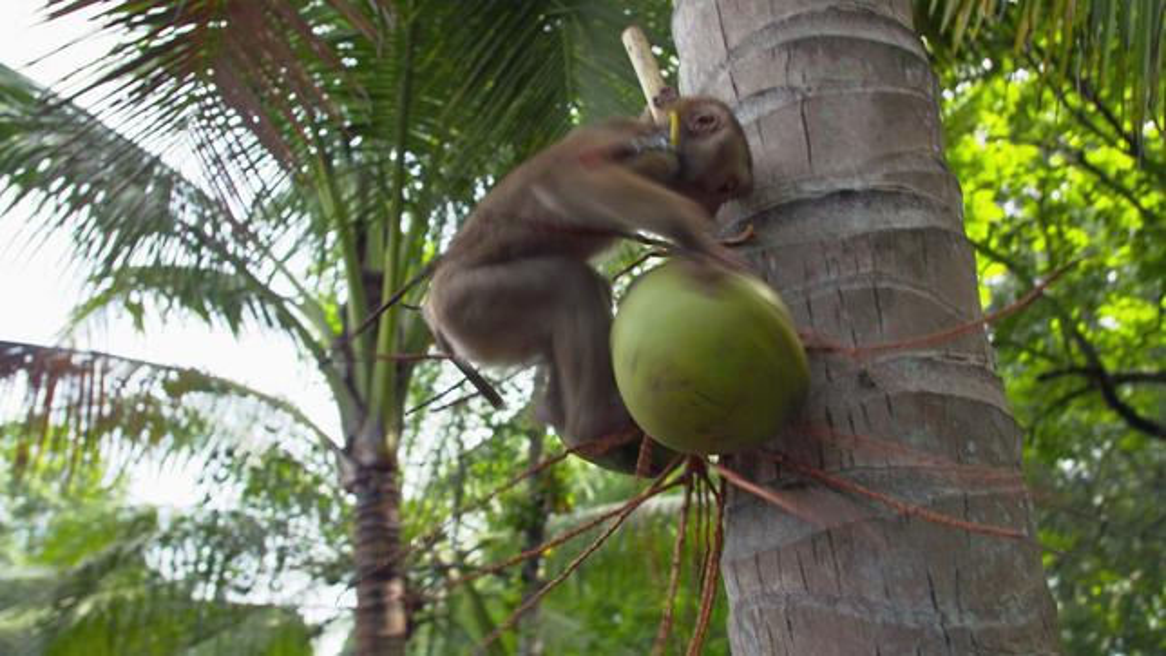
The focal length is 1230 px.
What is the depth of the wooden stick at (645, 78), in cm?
227.1
